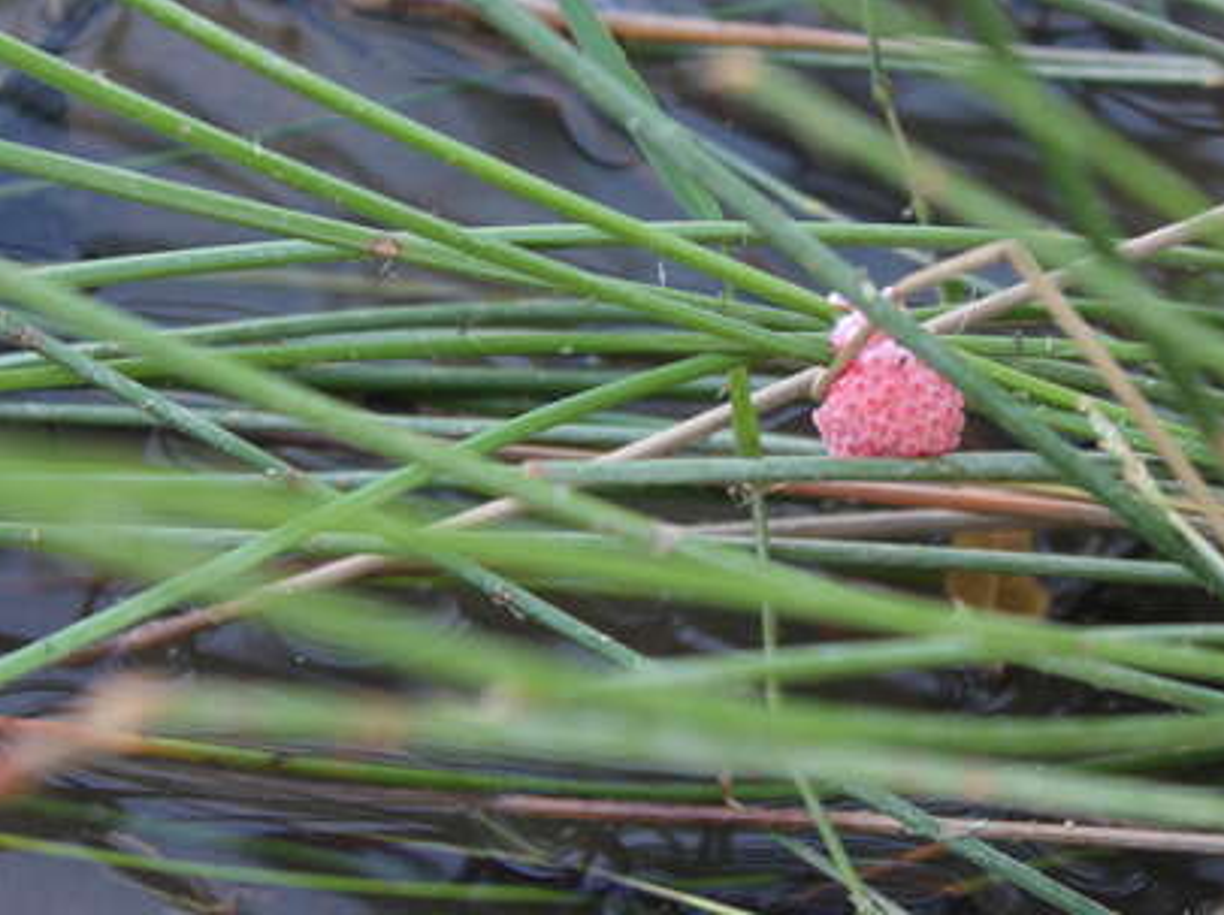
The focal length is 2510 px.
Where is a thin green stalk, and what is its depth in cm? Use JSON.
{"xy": [137, 394], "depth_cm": 42.3}
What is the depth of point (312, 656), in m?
0.494
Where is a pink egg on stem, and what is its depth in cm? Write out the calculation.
Position in the image: (887, 403)
Opposite edges: (838, 375), (959, 442)
Span in pixels = √((959 - 838)² + (442 - 375)²) = 138 px
Actual span ≈ 2.2 cm
Distance from the camera = focal length × actual span / span in pixels = 2510 × 2.2 / 138 = 40.0 cm
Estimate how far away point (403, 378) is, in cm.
50.0
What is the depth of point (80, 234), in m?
0.540
